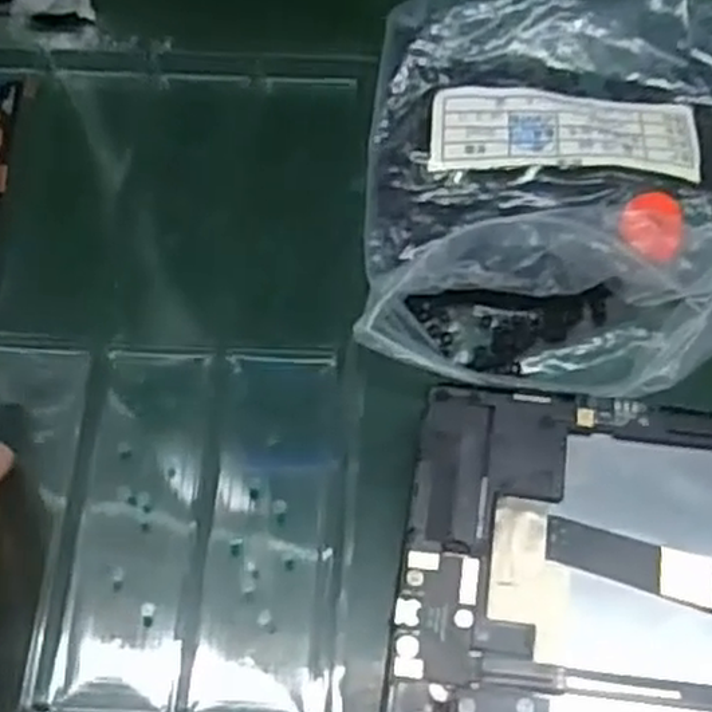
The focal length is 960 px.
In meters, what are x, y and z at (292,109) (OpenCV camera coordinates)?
(-0.024, -0.094, 0.384)

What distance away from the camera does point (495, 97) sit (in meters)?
0.37

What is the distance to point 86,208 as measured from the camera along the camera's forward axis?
36.8 cm

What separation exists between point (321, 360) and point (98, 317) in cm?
8.0

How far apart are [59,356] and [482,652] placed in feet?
0.58

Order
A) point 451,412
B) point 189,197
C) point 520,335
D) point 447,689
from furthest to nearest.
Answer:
point 189,197 → point 520,335 → point 451,412 → point 447,689

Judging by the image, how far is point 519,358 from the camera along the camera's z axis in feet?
1.07

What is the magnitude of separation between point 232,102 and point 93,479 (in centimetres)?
16.3

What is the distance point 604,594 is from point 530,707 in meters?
0.04

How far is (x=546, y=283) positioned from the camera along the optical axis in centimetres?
32.9

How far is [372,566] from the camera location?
0.980 feet

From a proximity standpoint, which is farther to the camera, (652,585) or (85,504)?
(85,504)

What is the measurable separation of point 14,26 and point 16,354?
15.6cm

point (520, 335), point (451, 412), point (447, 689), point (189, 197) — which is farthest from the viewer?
point (189, 197)

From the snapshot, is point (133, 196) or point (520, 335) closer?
point (520, 335)

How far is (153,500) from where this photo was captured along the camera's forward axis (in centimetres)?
31.1

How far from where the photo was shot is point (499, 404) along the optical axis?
0.29m

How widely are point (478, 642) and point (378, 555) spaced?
52 mm

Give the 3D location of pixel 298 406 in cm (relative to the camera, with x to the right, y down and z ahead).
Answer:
(-1.9, 1.8, 32.6)

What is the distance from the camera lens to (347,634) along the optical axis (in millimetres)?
288

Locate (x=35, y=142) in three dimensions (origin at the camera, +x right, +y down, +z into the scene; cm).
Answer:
(-12.3, -8.1, 38.5)

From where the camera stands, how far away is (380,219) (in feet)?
1.16
